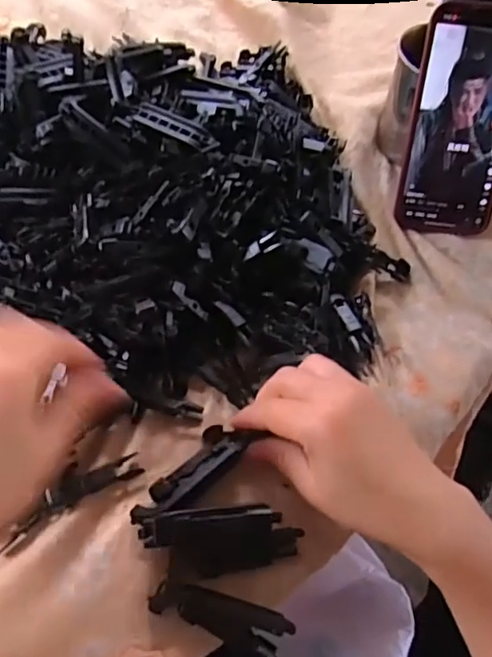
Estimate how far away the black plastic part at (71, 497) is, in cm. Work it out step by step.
Edge pixels: (0, 554), (143, 467)
Physical span ≈ 9.9 cm
Span in pixels = √((143 - 0)² + (554 - 467)²) = 167 px
Focal length ≈ 560 px
Distance from the camera = focal length · physical span / span in pixels = 560 · 9.9 / 167 = 33.2 cm
